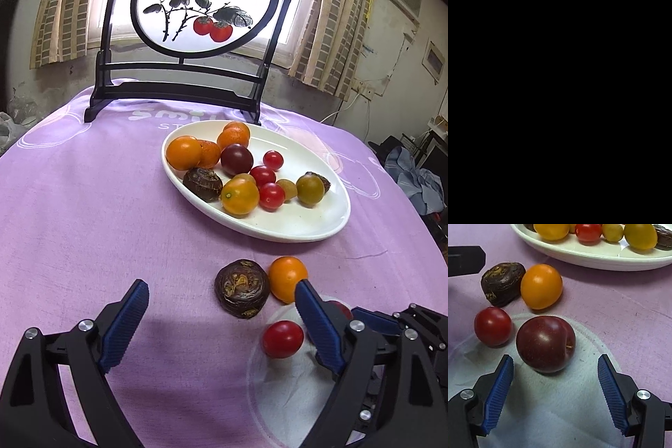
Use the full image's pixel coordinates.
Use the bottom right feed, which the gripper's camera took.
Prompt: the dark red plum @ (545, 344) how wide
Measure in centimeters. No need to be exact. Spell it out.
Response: Four centimetres.

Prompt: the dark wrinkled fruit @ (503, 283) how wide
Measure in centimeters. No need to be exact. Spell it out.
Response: Four centimetres.

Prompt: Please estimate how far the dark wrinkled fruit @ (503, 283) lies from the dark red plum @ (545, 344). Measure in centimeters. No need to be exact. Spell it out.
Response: Seven centimetres.

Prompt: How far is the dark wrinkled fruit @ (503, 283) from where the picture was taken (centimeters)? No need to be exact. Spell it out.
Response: Sixteen centimetres.

